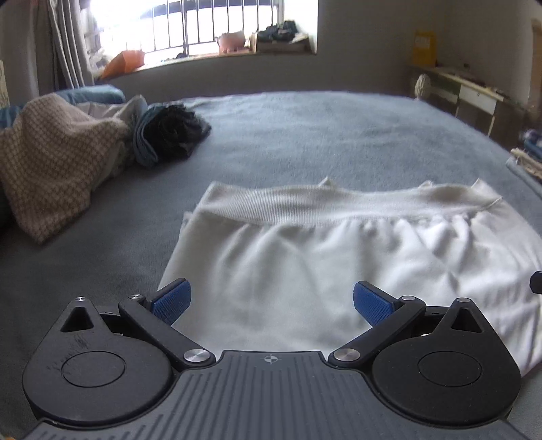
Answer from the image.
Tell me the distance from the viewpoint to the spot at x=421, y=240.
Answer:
Roughly 23.8 cm
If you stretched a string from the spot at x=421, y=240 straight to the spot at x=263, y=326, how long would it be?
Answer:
Roughly 18.6 cm
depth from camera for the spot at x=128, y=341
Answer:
Roughly 6.1 cm
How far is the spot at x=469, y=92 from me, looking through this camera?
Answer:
Roughly 100.5 cm
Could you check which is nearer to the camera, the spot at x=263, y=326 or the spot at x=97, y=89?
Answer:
The spot at x=263, y=326
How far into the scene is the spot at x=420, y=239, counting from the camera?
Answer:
Roughly 23.8 cm
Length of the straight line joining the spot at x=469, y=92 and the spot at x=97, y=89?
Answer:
Roughly 179.5 cm
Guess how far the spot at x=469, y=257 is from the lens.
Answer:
Roughly 22.0 cm
